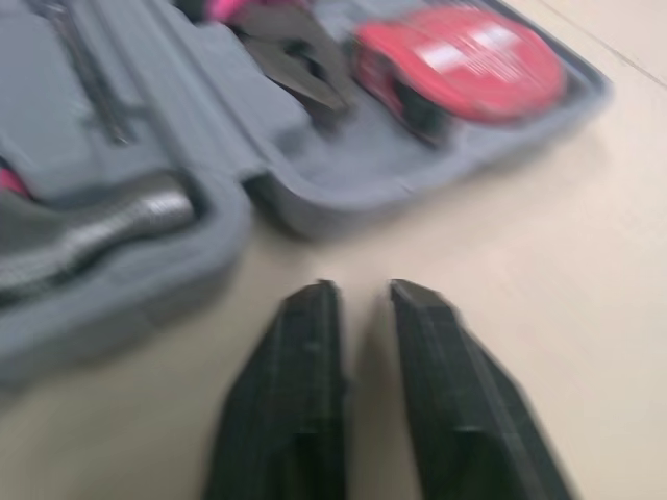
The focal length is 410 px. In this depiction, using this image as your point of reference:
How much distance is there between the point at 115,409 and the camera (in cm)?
7.9

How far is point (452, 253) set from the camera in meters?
0.113

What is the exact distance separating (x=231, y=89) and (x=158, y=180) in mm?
36

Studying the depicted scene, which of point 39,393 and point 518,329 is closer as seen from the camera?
point 39,393

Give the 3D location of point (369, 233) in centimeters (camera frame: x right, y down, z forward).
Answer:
(0.9, -0.4, 11.2)

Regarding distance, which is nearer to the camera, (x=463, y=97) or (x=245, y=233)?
(x=245, y=233)

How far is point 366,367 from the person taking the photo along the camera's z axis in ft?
0.298

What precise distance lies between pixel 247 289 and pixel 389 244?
0.039 meters

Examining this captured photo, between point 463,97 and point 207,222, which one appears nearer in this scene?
point 207,222

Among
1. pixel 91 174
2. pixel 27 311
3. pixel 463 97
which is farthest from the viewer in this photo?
pixel 463 97

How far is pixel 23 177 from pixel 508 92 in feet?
0.420

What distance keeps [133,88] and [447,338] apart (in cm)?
10.4

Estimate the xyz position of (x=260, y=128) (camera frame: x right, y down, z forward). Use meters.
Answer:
(-0.019, -0.031, 0.105)

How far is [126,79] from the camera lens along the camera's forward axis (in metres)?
0.113

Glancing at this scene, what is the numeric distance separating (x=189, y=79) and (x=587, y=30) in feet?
0.676

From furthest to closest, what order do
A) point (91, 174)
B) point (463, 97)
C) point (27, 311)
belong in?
point (463, 97), point (91, 174), point (27, 311)

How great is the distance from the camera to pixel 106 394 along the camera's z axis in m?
0.080

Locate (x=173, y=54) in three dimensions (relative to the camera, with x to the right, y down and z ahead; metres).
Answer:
(-0.046, -0.055, 0.116)

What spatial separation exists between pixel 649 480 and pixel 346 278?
0.258 ft

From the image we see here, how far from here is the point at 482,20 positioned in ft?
0.466

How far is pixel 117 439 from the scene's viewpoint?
0.252ft

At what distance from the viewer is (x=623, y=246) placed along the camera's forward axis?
125mm

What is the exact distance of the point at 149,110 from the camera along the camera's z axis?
10.8 centimetres
